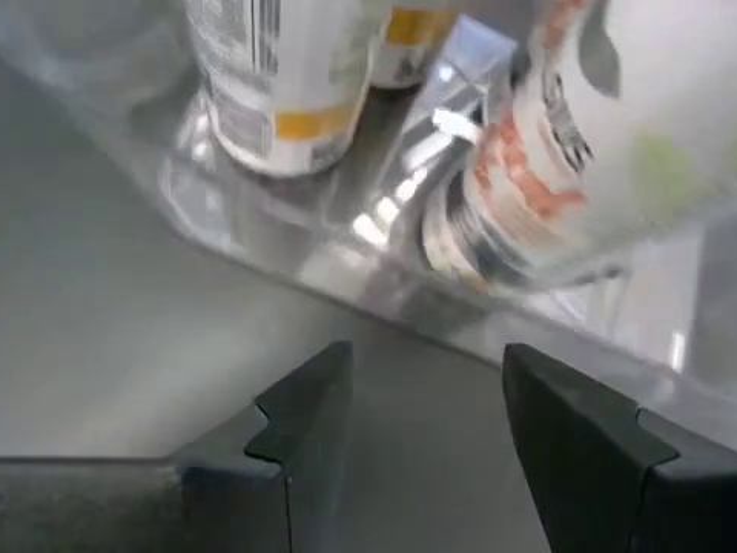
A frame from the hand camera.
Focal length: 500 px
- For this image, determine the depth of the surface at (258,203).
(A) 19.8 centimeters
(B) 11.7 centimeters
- (A)
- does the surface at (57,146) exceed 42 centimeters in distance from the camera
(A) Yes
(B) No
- (B)
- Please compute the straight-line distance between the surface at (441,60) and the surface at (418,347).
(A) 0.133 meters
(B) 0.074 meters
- (A)
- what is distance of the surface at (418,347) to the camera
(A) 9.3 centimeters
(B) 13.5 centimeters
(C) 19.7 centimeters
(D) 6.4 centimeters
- (C)
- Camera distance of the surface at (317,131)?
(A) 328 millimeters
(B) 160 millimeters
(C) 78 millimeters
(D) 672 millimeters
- (B)
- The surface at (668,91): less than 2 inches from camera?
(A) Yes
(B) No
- (B)
